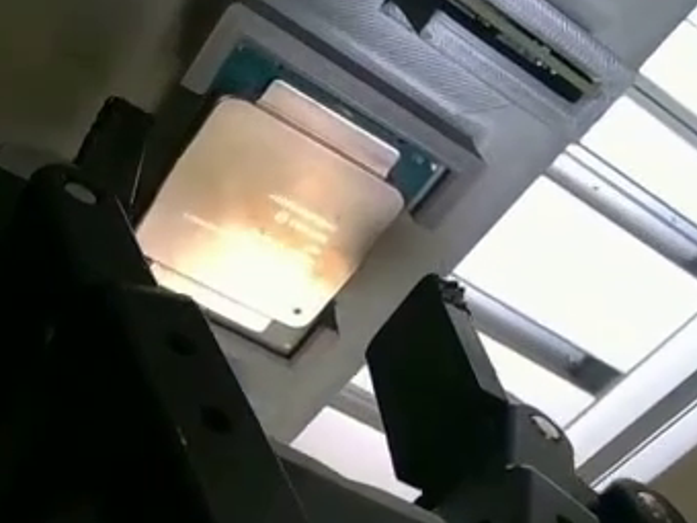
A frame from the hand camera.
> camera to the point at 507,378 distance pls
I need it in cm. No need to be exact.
21 cm.
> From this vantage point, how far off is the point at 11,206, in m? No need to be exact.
0.10 m.
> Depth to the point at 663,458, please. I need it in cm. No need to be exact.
23 cm.
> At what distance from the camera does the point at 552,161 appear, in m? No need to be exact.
0.17 m.
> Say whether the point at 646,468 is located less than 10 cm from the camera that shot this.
No.
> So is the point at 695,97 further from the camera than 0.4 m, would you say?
No.
